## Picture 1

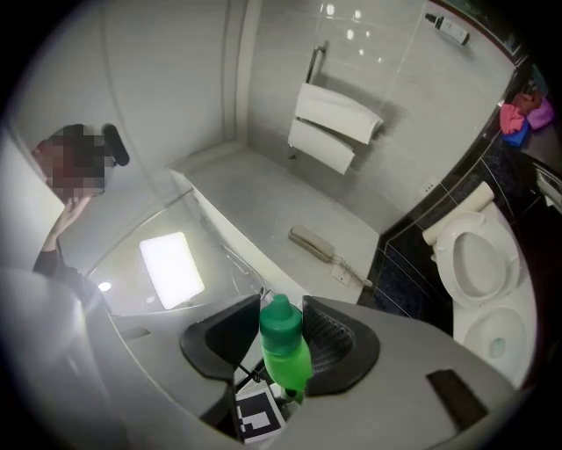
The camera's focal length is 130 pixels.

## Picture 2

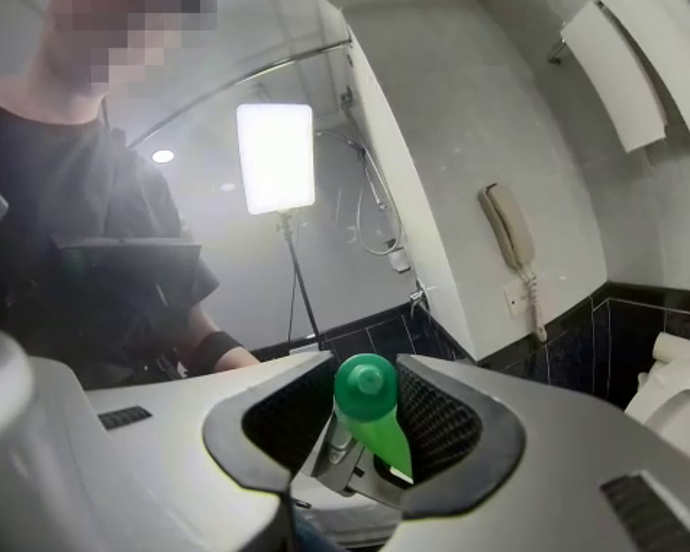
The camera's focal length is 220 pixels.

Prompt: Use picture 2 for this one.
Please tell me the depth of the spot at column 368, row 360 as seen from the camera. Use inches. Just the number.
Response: 3.8

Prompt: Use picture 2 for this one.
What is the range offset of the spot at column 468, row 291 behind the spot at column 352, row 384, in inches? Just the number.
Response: 16.4

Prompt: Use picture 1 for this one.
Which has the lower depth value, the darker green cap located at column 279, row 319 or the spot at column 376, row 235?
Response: darker green cap located at column 279, row 319

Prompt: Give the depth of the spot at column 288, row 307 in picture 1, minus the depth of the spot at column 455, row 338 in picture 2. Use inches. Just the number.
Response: -22.6

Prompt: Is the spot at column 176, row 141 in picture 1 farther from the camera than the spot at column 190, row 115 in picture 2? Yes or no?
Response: No

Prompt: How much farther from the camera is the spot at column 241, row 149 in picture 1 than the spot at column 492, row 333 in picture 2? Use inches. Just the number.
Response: 18.2

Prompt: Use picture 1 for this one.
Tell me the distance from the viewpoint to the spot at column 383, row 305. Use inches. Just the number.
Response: 19.6

